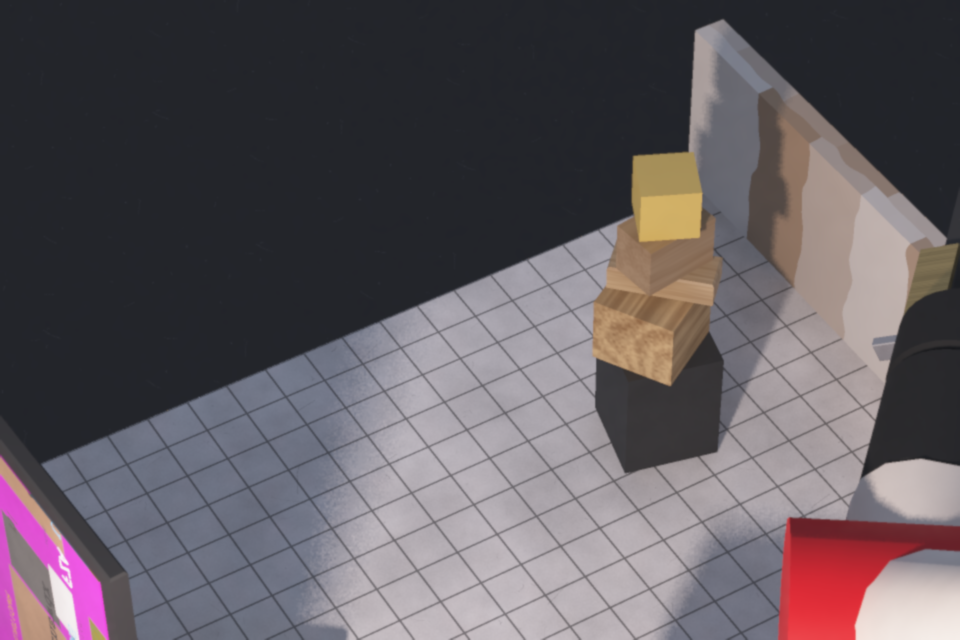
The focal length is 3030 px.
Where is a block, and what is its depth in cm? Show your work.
Pixel: (662, 255)
Edges: (616, 259), (713, 246)
Apparent size = √((713 - 616)² + (259 - 246)²) = 98 px
Physical size ≈ 5.4 cm
Distance from the camera = focal length × physical size / apparent size = 3030 × 5.4 / 98 = 167.0 cm
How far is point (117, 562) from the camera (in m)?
1.139
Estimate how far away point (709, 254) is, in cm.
165.1
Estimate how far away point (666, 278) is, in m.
1.638
